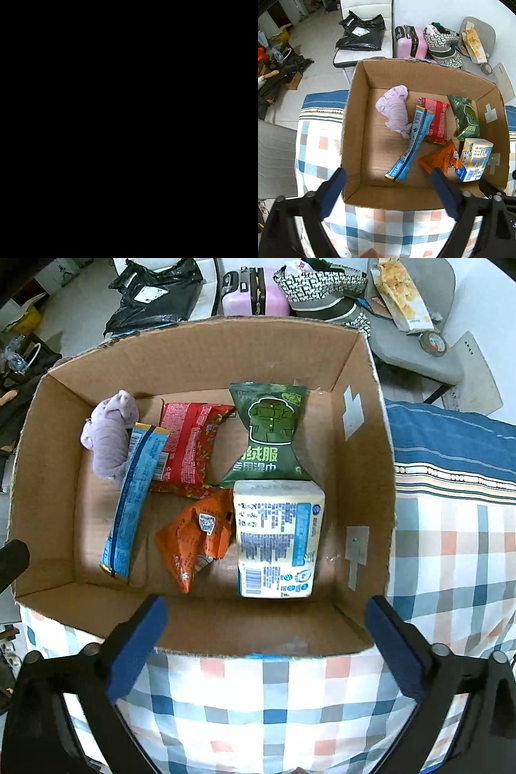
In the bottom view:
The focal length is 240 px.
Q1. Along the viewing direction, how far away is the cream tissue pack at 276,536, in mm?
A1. 168 mm

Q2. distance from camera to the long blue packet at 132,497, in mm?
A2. 211 mm

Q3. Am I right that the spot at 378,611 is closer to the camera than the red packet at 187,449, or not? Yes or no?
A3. yes

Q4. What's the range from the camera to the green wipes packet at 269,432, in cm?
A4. 19.3 cm

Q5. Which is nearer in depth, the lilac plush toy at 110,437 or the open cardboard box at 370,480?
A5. the open cardboard box

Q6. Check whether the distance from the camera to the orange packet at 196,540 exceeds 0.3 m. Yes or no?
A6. no

